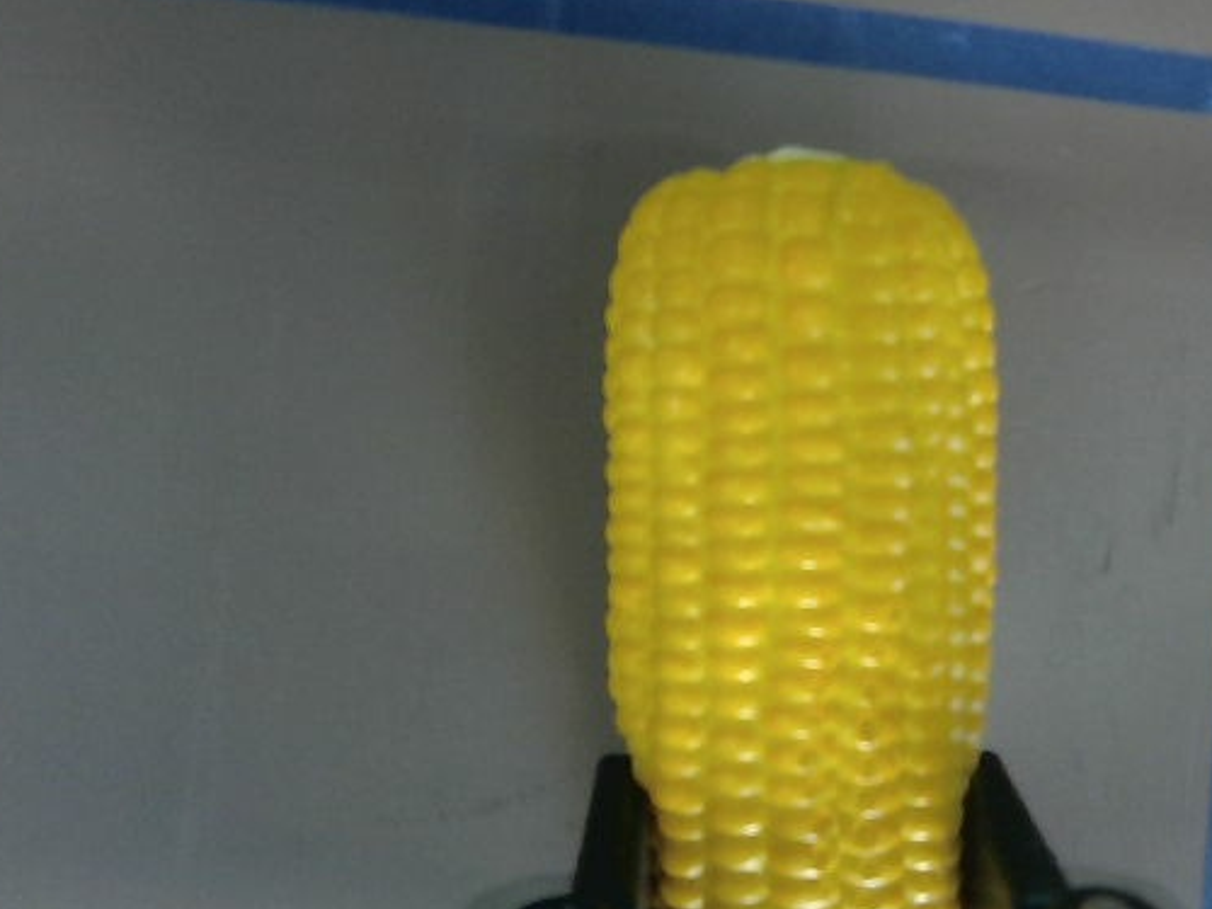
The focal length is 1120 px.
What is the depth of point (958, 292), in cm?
13.6
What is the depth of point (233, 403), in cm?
16.1
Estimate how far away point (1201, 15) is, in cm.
18.2
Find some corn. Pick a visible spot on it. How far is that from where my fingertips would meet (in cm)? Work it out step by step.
Where the fingertips would meet: pixel (793, 820), depth ≈ 16.0 cm
Corn: pixel (801, 379), depth ≈ 13.1 cm
Ahead = object depth - fingertip depth = 13.1 - 16.0 = -2.9 cm
Right of the fingertips ≈ -0.1 cm
Down from the fingertips ≈ -6.2 cm
Distance = sqrt(ahead^2 + right^2 + down^2) = sqrt((-2.9)^2 + (-0.1)^2 + (-6.2)^2) = 6.8 cm
